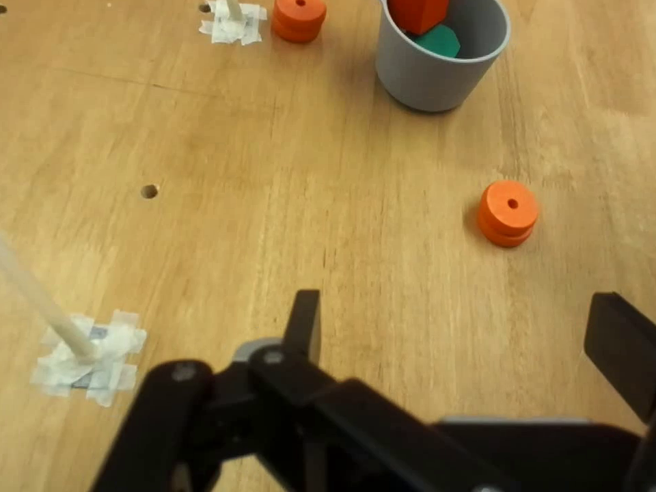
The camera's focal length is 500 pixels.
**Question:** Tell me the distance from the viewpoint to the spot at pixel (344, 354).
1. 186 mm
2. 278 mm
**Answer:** 2

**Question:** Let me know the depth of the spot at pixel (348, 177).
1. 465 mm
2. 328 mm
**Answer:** 2

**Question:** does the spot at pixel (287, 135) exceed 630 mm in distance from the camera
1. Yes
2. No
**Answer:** 2

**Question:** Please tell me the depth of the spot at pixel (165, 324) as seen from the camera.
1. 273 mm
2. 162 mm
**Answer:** 1

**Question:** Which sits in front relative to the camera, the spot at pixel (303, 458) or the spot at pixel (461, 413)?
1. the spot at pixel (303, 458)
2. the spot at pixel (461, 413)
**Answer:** 1

